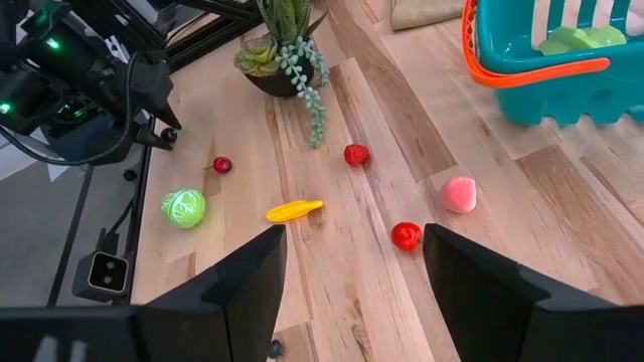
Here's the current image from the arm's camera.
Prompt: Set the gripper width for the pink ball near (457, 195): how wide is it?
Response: 30 mm

